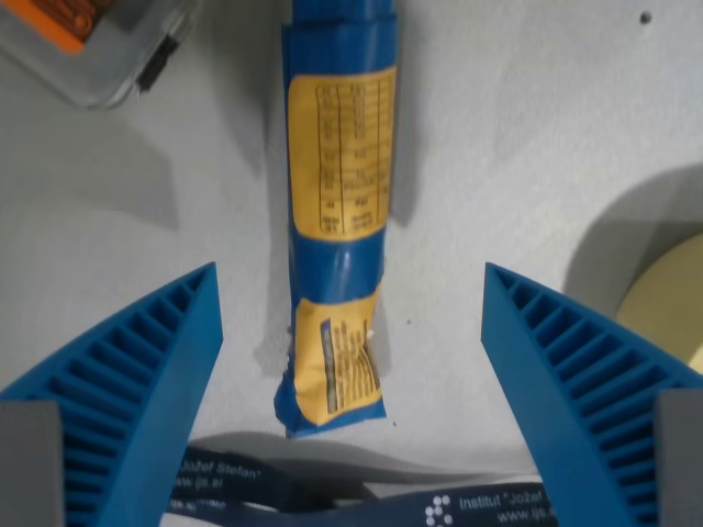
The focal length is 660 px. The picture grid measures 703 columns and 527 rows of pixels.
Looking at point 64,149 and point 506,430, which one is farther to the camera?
point 506,430

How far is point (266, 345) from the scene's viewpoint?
255 mm

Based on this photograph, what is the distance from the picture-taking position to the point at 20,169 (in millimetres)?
226

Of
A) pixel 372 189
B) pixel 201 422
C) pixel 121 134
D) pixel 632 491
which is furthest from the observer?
pixel 201 422

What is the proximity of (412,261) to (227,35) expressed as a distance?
9.9cm

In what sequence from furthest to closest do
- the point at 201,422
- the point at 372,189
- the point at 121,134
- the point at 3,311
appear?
the point at 201,422 → the point at 3,311 → the point at 121,134 → the point at 372,189

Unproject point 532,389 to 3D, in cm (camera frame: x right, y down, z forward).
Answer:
(3.3, 2.2, 12.4)

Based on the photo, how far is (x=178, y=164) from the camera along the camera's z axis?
0.227 m

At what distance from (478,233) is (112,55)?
0.134 meters

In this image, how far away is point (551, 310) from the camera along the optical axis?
0.419 ft

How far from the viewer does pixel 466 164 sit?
0.755ft

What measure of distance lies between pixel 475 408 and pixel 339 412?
6.5 cm

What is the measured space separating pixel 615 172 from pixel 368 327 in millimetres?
102

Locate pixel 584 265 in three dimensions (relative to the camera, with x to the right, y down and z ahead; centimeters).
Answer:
(8.5, -0.2, 24.7)

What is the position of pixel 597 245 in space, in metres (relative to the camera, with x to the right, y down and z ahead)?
(0.088, -0.009, 0.244)

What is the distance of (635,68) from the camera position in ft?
0.721

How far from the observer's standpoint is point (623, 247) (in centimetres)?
24.5

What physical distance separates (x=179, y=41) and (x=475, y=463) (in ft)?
0.653

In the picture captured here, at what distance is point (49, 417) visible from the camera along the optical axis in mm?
91

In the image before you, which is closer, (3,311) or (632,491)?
(632,491)

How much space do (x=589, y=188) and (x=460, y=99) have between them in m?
0.057

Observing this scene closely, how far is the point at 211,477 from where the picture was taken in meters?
0.267

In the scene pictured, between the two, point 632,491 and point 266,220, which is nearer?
point 632,491
